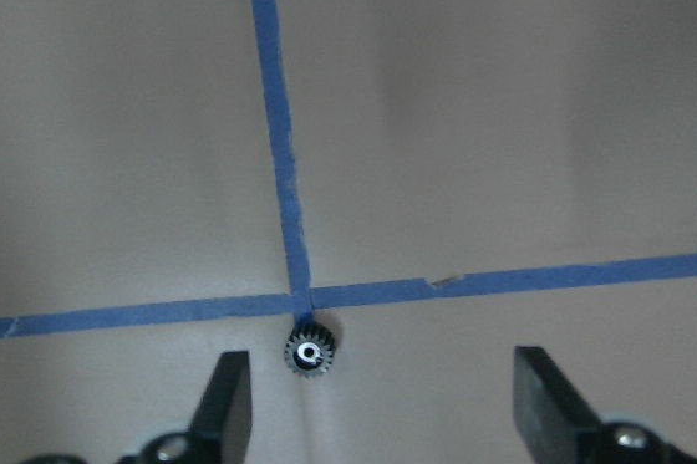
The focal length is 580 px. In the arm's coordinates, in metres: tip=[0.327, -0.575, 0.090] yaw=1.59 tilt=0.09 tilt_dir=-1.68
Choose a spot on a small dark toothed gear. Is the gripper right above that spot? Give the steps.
Small dark toothed gear: at (311, 342)
Spot straight below the gripper: (384, 276)
Error right in the image ~ -0.032 m
Error up in the image ~ -0.028 m
Image right, in the arm's axes = (cos(yaw), sin(yaw)) = (cos(1.59), sin(1.59)) = (-0.019, 1.000)
Image up, in the arm's axes = (-sin(yaw), cos(yaw)) = (-1.000, -0.019)
Move = error right * image right + error up * image up = -0.032 * (-0.019, 1.000) + (-0.028) * (-1.000, -0.019) = (0.029, -0.031) m
New position = tip + move = (0.327, -0.575) + (0.029, -0.031) = (0.356, -0.606) m
Distance to move = sqrt(0.029**2 + (-0.031)**2) = 0.042 m
Lined up (within 0.02 m)? 0.042 >= 0.02, so no
